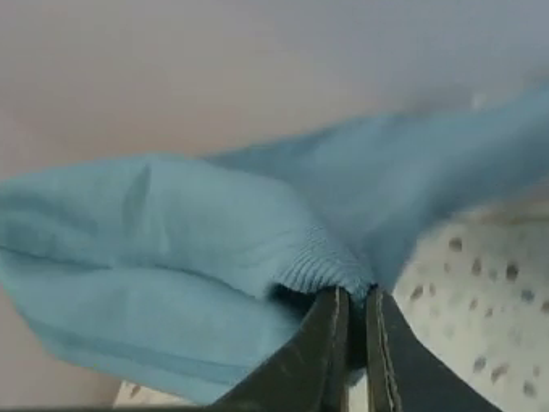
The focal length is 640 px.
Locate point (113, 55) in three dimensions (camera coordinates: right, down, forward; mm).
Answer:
(-157, -148, 661)

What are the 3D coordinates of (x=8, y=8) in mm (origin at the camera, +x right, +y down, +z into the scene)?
(-250, -187, 646)

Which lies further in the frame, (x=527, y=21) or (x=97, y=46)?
(x=97, y=46)

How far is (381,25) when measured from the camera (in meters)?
0.477

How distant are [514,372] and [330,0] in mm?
370

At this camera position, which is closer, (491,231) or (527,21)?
(527,21)

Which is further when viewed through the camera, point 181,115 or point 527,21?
point 181,115

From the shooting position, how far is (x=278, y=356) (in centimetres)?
9.8

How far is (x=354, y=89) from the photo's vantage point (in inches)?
22.47

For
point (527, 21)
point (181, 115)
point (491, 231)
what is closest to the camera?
point (527, 21)

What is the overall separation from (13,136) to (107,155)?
122mm

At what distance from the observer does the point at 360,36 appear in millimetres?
498

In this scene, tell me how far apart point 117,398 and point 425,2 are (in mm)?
767

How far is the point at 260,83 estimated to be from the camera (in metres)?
0.614

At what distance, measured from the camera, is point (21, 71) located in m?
0.776

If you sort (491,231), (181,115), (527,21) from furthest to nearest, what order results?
1. (181,115)
2. (491,231)
3. (527,21)

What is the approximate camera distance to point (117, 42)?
63.8 centimetres

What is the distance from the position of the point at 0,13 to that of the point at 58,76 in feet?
0.338

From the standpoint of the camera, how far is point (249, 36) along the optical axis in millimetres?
550

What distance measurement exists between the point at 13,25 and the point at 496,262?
0.543 metres

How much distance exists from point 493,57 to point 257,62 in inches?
8.43

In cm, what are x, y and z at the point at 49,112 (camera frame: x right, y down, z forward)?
(-28.7, -12.0, 86.7)

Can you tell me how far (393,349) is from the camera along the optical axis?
0.098 meters
